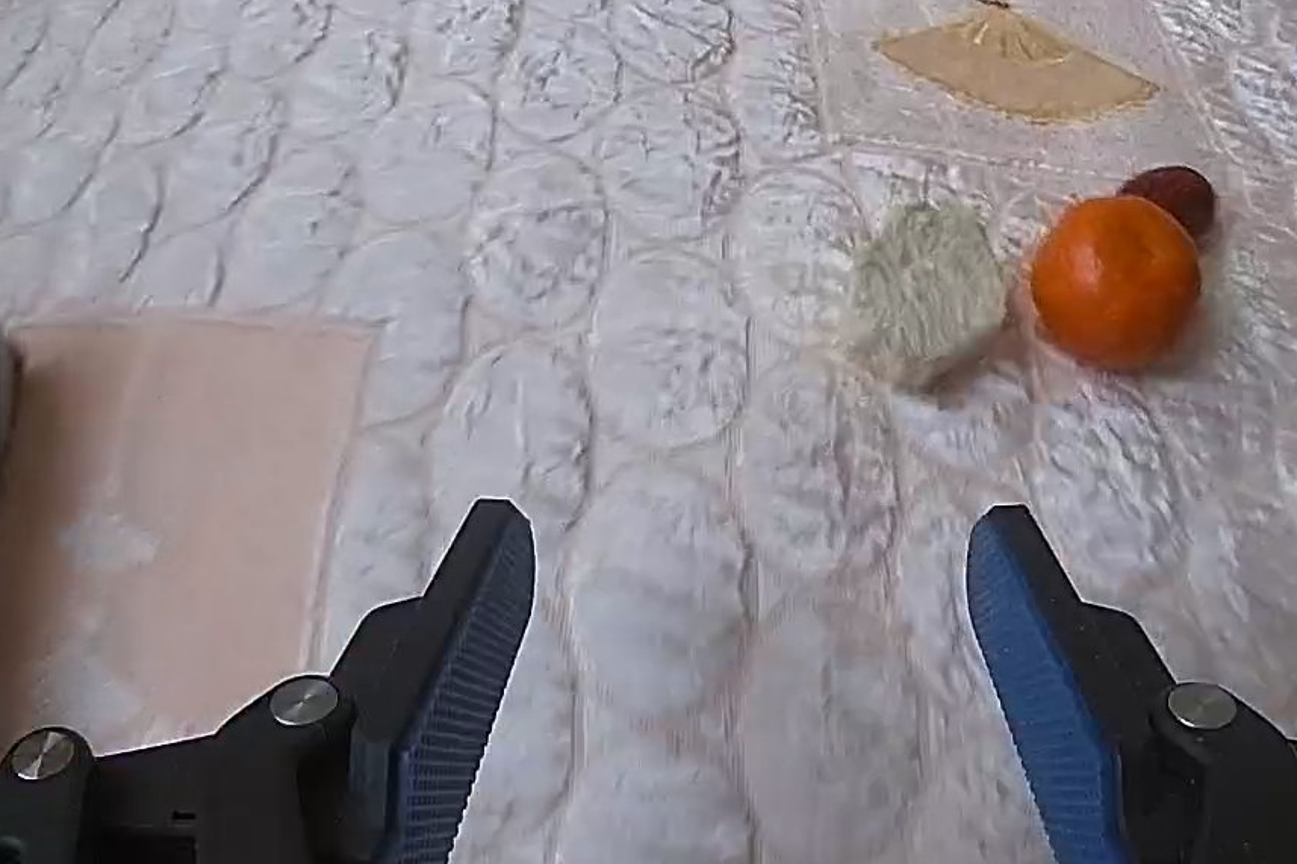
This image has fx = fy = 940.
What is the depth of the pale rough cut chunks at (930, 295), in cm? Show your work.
Physical size ≈ 3.1 cm
Opposite edges: (851, 279), (1011, 312)
Apparent size = sqrt((1011 - 851)^2 + (312 - 279)^2) = 163 px
Depth = focal length * physical size / apparent size = 940 * 3.1 / 163 = 17.9 cm
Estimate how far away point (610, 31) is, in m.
0.23
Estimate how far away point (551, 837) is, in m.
0.13
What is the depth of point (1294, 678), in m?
0.14
